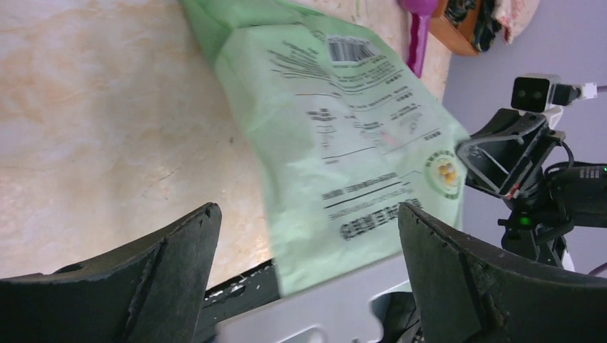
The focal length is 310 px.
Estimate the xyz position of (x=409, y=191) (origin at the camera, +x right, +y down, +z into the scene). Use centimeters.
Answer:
(9.0, 1.7, 27.6)

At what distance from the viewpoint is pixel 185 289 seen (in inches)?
4.22

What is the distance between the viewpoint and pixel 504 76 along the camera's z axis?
71.2 centimetres

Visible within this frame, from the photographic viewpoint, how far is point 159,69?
0.805 feet

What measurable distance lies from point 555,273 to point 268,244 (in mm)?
353

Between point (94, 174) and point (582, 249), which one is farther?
point (582, 249)

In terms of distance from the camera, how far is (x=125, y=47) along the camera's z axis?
224 millimetres

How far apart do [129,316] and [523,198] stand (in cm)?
44.9

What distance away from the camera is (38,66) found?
0.192 meters

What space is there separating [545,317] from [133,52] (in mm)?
272

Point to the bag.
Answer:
(344, 136)

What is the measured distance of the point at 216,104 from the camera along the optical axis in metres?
0.292

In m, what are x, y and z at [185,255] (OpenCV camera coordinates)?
(-0.043, 0.029, 0.107)

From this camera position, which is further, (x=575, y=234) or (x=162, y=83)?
(x=575, y=234)

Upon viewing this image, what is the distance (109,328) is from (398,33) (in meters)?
0.543

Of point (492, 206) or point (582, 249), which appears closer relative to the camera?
point (582, 249)

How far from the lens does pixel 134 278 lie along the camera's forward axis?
0.076m

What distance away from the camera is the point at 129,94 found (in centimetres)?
23.4
